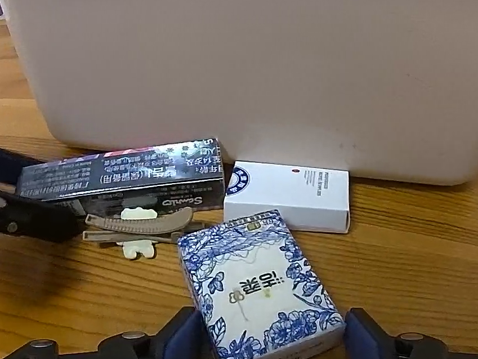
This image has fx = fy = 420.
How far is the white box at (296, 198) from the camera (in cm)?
20.0
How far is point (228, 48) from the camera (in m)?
0.165
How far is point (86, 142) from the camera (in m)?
0.228
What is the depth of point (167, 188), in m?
0.190
